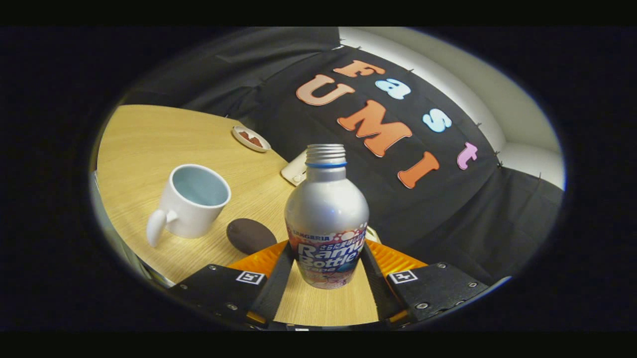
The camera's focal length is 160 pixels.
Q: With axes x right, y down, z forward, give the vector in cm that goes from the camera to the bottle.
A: (0.2, 1.9, 10.4)
